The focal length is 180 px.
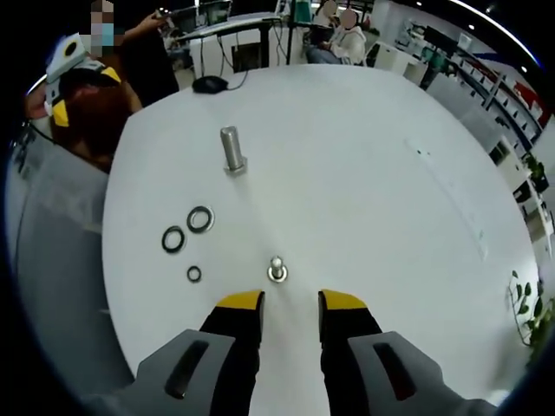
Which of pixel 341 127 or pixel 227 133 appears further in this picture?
pixel 341 127

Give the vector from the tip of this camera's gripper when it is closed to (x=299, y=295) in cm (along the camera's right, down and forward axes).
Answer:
(1.1, 2.2, 4.5)

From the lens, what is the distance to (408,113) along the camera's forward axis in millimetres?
373

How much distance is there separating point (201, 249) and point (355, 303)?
168 millimetres

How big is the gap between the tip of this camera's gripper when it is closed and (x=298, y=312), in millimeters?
53

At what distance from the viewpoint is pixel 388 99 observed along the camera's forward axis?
1.323 feet

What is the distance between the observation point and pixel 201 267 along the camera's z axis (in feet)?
0.586

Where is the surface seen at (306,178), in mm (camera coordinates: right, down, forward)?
(29, -42, 238)

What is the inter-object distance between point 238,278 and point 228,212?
7.8 centimetres

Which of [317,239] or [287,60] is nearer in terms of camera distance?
[317,239]

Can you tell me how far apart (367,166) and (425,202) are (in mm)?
115

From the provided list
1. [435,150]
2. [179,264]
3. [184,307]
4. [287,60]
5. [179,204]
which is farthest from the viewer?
[287,60]

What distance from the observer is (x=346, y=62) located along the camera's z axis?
1445 mm

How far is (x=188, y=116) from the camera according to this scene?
1.032ft

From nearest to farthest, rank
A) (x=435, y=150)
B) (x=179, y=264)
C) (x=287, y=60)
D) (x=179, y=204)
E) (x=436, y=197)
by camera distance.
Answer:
(x=179, y=264) < (x=179, y=204) < (x=436, y=197) < (x=435, y=150) < (x=287, y=60)

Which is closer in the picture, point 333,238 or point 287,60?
point 333,238

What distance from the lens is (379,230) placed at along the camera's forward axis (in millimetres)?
207

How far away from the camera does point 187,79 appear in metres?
2.256

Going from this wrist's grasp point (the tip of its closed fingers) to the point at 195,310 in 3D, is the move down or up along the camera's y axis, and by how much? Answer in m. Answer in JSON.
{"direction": "down", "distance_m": 0.042}

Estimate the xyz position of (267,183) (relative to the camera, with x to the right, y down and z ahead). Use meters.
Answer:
(-0.021, -0.035, 0.232)

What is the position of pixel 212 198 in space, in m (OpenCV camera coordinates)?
(-0.090, -0.015, 0.219)

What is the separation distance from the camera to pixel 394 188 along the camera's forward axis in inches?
9.45

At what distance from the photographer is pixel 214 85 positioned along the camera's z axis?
1.157 ft

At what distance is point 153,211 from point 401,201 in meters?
0.350

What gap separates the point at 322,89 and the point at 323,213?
13.80 inches

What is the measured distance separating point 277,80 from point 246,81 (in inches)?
3.22

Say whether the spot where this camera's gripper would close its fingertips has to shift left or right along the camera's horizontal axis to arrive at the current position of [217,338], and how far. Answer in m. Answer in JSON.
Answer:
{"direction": "left", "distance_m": 0.032}
